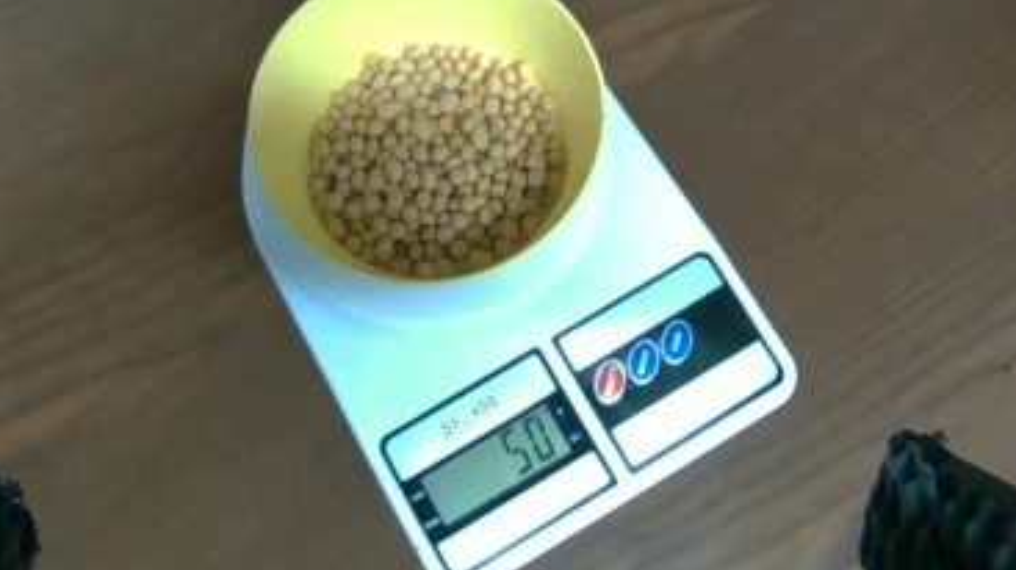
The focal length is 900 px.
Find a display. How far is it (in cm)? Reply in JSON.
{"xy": [524, 449], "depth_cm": 32.2}
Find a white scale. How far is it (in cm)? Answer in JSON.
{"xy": [535, 394], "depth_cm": 32.7}
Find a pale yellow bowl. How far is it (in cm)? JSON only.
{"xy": [424, 1], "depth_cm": 33.4}
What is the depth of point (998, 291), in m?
0.348
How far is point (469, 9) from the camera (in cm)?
33.4
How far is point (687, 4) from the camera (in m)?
0.400
